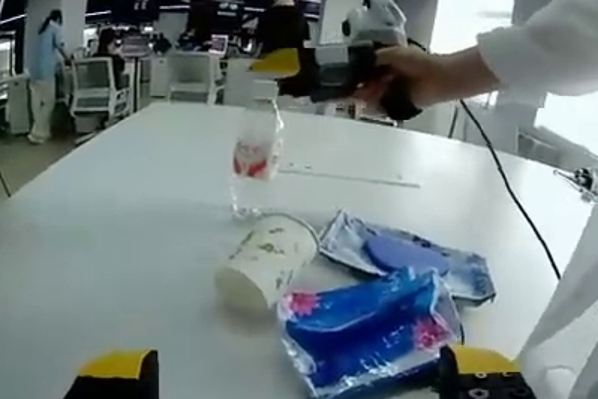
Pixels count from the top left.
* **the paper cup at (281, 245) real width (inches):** 2.1
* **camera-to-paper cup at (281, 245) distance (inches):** 11.1
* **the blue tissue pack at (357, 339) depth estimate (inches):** 9.3
